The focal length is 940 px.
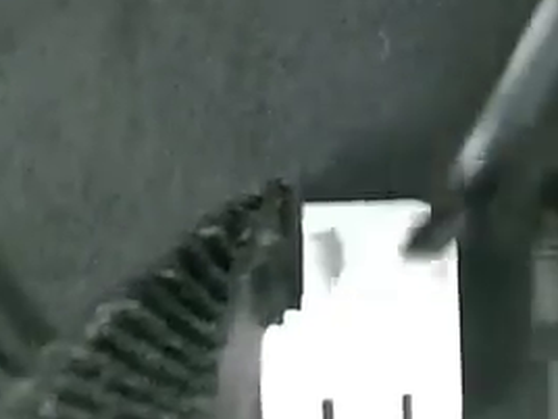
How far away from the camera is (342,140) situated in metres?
0.156

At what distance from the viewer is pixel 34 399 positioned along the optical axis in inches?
3.73

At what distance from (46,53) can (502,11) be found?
0.242 ft

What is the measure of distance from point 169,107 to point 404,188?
41 millimetres

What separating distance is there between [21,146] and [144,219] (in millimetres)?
23

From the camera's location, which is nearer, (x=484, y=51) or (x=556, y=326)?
(x=556, y=326)

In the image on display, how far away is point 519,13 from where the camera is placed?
0.147 metres

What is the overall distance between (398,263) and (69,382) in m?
0.048

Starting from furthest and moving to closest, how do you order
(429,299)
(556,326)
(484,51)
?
(484,51), (429,299), (556,326)

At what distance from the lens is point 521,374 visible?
0.168m

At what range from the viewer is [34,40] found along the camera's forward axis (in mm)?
155

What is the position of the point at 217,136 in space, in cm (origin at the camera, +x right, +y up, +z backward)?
(-1.0, 1.2, -15.8)

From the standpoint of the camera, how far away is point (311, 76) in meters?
0.153

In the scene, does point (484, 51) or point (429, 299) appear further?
point (484, 51)

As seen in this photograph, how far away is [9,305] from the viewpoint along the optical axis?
17.1 centimetres

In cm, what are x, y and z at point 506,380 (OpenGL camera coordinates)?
(4.0, -3.0, -16.9)

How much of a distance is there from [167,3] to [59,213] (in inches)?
1.59

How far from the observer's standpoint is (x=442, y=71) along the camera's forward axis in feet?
0.495

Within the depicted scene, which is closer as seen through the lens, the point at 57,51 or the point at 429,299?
the point at 429,299

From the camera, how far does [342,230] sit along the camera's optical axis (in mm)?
130

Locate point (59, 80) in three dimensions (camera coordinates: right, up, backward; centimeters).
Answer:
(-3.5, 2.1, -15.7)

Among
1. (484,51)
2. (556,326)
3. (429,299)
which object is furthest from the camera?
(484,51)
